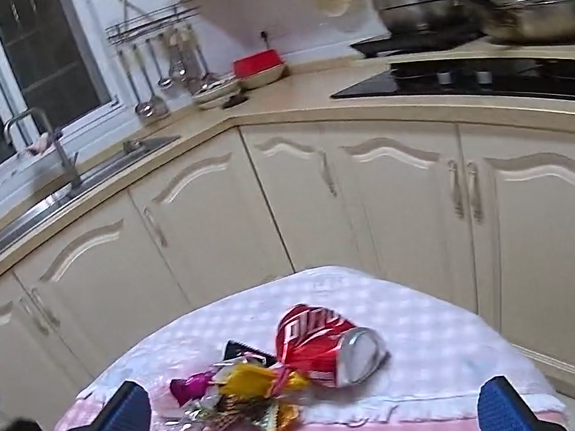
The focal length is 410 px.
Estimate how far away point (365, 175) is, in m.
1.031
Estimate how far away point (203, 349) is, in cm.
47.9
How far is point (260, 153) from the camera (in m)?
1.310
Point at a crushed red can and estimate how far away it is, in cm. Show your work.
Location: (320, 345)
Endpoints: (278, 326), (375, 369)
Size in the image = √((375 - 278)² + (369 - 326)²) = 106 px
Physical size ≈ 10.0 cm
Distance from the camera = focal length × physical size / size in the image = 410 × 10.0 / 106 = 38.7 cm
